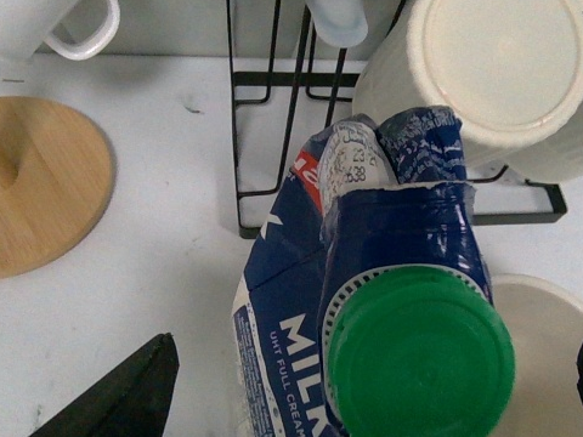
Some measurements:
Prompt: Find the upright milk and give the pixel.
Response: (x=361, y=340)

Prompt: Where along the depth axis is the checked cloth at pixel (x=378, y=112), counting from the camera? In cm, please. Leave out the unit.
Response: No checked cloth in view

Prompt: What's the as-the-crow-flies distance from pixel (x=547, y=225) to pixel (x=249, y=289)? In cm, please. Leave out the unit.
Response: 25.2

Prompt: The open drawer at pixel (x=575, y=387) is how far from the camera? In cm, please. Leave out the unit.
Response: No open drawer visible

